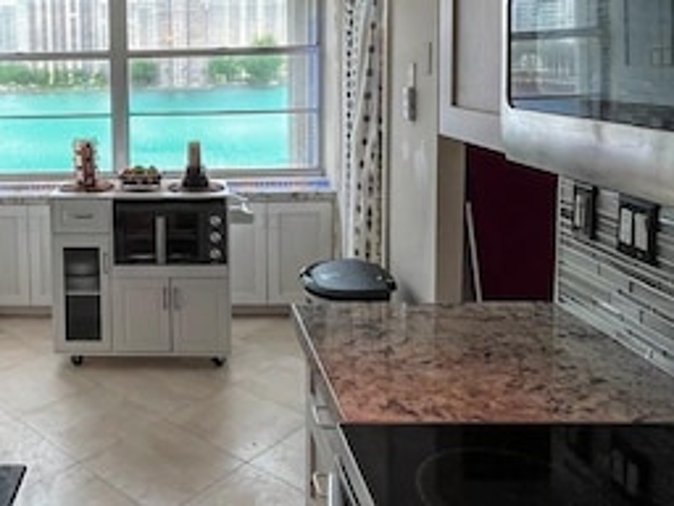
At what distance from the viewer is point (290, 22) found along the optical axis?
4.49 meters

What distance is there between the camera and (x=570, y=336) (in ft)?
5.78

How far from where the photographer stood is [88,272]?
3.63 metres

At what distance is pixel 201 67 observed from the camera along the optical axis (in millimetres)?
4444

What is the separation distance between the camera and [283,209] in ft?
14.2

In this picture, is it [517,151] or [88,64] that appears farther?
[88,64]

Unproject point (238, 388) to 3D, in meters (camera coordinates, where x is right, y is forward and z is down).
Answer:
(-0.50, 3.59, 0.63)

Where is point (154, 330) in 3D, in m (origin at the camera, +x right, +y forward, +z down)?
(-0.95, 3.71, 0.39)

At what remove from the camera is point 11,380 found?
342 cm

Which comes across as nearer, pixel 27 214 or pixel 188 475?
pixel 188 475

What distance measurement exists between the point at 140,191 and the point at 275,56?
1.42 m

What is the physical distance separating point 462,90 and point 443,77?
97 mm

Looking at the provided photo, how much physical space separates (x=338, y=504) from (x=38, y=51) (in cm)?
378

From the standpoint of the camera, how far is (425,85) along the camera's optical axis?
2991 millimetres

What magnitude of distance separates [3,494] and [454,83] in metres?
2.10

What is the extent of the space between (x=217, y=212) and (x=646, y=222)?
241 centimetres

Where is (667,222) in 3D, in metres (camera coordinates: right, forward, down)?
(0.57, 1.53, -0.07)

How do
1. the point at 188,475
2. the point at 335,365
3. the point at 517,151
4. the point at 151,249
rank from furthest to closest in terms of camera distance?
1. the point at 151,249
2. the point at 188,475
3. the point at 335,365
4. the point at 517,151

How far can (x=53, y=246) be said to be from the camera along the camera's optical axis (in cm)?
354

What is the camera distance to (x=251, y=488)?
281 centimetres

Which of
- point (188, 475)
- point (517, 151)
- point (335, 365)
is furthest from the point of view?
point (188, 475)

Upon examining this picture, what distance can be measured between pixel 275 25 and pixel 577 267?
10.3ft

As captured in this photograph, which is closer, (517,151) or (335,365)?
(517,151)
